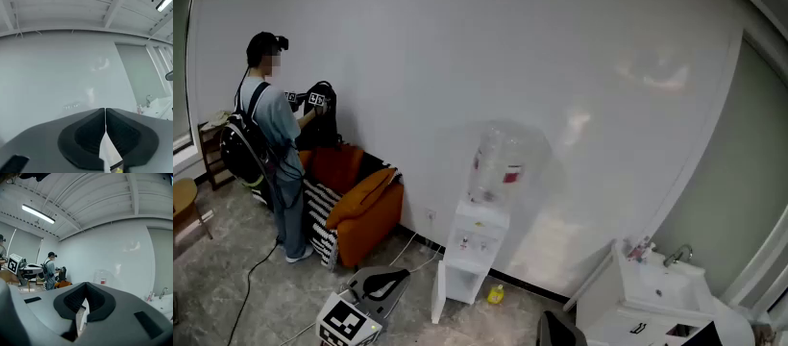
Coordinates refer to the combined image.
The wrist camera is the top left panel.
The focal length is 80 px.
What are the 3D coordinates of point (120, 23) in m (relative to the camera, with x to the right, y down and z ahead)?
(0.803, -1.568, 1.531)

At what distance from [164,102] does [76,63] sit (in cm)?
193.2

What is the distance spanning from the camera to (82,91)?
129.8cm

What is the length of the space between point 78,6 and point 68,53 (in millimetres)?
897

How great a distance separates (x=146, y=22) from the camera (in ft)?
4.805

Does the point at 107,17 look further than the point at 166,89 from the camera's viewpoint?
No

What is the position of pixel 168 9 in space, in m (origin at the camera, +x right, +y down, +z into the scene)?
(2.165, -2.040, 0.865)

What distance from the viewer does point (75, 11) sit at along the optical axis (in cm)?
114.2

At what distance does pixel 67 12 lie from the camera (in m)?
1.143

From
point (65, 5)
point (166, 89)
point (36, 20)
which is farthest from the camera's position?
point (166, 89)

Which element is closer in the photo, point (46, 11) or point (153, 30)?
point (46, 11)

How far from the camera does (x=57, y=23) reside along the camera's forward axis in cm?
124.8

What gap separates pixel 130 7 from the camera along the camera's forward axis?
1.051 metres

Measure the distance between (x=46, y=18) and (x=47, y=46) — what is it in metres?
0.555

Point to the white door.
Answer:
(108, 161)

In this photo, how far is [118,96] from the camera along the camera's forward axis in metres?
1.389

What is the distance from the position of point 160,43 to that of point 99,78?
353.1cm

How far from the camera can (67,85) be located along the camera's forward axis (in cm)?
127.8
